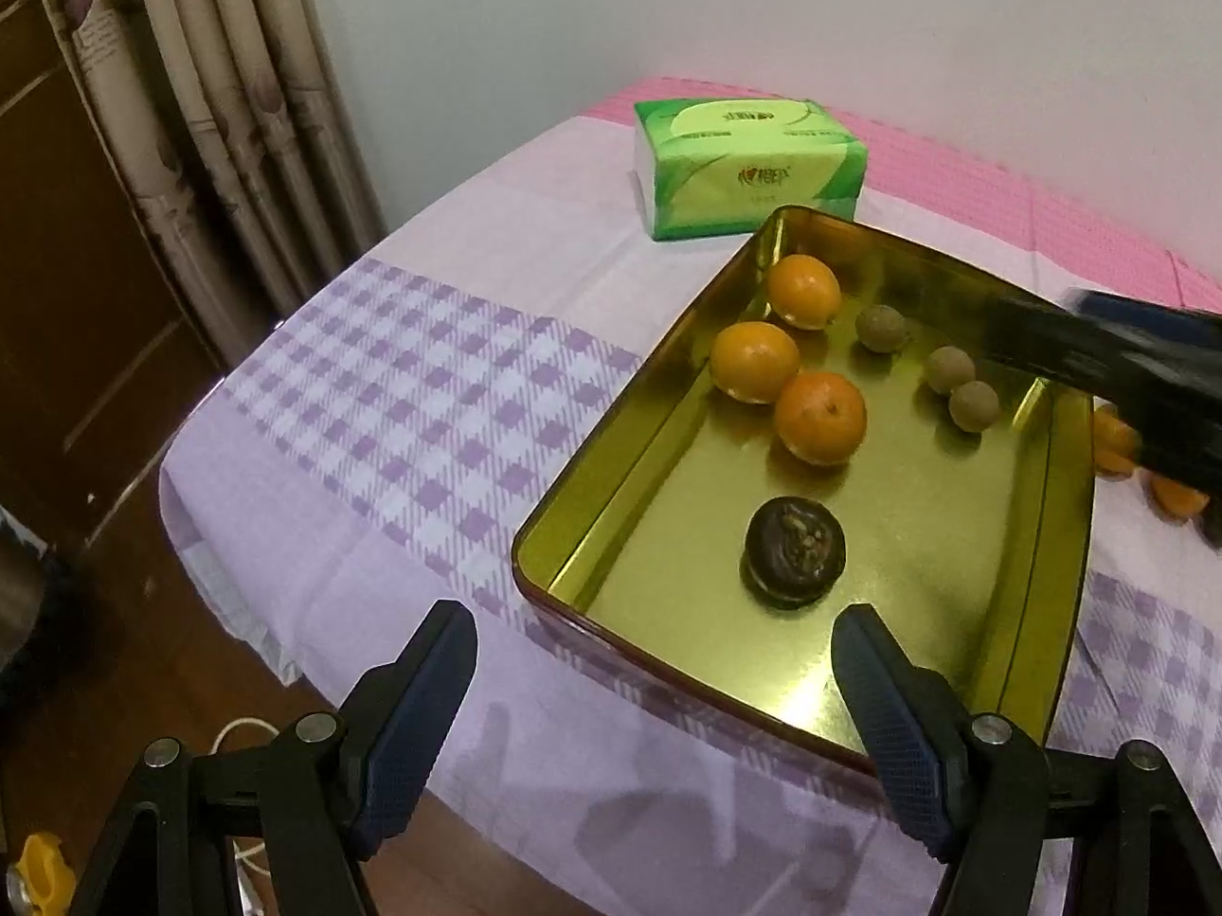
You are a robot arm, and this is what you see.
<question>Suppose a sound pulse were emitted from the camera. Which would it hit later, the green tissue pack or the dark wrinkled fruit at <793, 546>?</question>
<answer>The green tissue pack.</answer>
<question>Suppose the picture is rotated 270 degrees counterclockwise. Is the gold tray at <967, 537> then in the top or bottom half?</question>
<answer>Bottom.</answer>
<question>After turning this image 90 degrees to the left, is the gold tray at <967, 537> in the top or bottom half?</question>
<answer>Top.</answer>
<question>Counting pixel rows from the top of the image, which of the orange at <819, 408> or the dark wrinkled fruit at <793, 546> has the lower row index?</question>
<answer>The orange.</answer>
<question>Would a stick that only spans the distance from the camera to the green tissue pack be long enough to touch the dark wrinkled fruit at <793, 546> from the camera?</question>
<answer>Yes.</answer>
